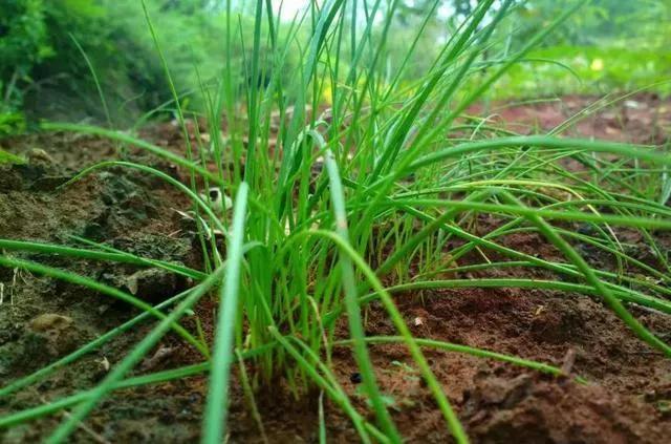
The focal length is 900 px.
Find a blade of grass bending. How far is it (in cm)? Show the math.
Position in the image: (468, 351)
Edge pixels: (333, 342), (585, 380)
Size in the image = sqrt((585 - 333)^2 + (380 - 342)^2) = 255 px
Real size ≈ 12.4 cm
Depth = focal length * real size / size in the image = 900 * 12.4 / 255 = 43.8 cm
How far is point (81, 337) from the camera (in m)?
0.50
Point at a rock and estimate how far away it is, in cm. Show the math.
Position in the image: (50, 336)
Edge pixels: (24, 344), (77, 329)
Size in the image = sqrt((77 - 24)^2 + (344 - 329)^2) = 55 px
Real size ≈ 3.0 cm
Depth = focal length * real size / size in the image = 900 * 3.0 / 55 = 49.1 cm
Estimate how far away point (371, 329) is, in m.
0.55
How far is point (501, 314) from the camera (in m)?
0.58
